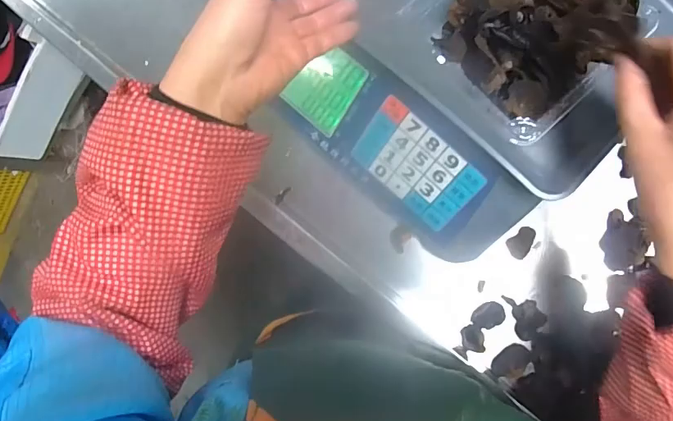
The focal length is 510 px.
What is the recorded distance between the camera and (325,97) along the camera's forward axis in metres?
0.461

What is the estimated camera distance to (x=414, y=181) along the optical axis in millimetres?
446

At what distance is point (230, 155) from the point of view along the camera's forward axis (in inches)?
10.94

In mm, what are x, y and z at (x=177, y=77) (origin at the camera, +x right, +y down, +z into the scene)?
(-91, -78, 271)

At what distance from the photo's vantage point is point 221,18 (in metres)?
0.270

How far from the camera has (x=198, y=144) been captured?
10.23 inches

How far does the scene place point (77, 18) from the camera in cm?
56.6

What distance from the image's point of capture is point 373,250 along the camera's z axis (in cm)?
51.8

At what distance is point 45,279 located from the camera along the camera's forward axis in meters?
0.282

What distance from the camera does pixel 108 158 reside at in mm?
254
